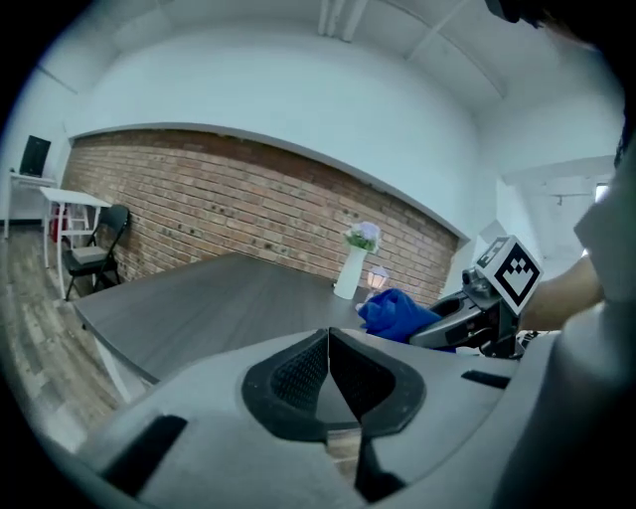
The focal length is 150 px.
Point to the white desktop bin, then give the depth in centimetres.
not in this picture
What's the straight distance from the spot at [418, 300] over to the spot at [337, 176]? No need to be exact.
approximately 113 cm
